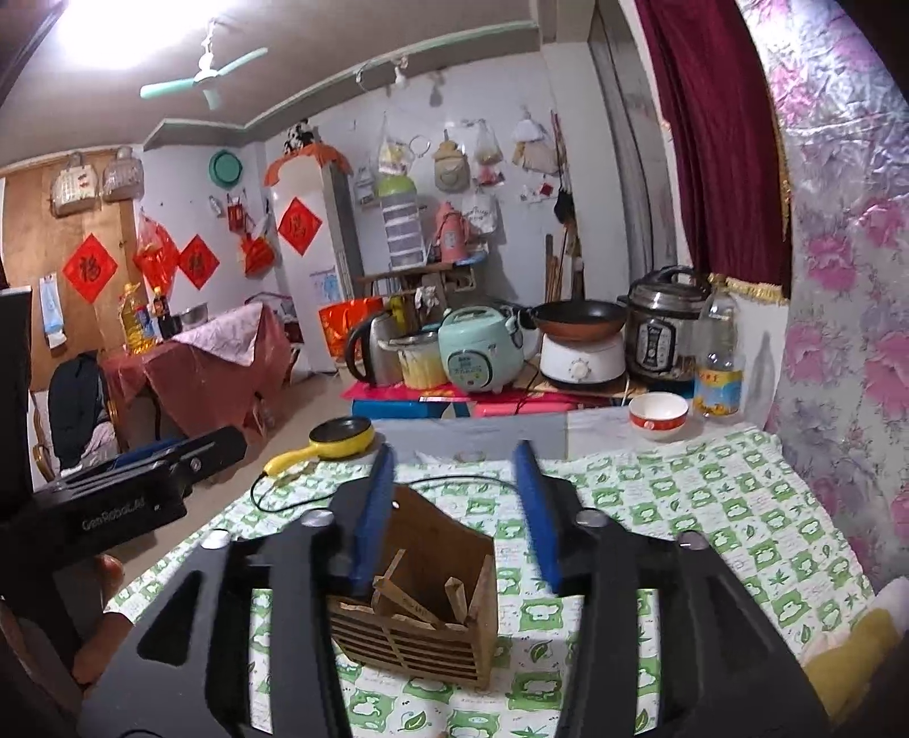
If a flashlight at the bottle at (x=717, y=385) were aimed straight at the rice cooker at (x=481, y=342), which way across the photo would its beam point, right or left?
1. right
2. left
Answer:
2
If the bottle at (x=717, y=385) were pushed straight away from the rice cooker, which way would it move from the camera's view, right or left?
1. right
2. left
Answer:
1
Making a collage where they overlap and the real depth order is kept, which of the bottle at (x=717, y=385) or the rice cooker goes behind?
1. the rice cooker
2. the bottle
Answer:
1
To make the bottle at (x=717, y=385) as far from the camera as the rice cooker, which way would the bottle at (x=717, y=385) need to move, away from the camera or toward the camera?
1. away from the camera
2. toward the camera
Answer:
1
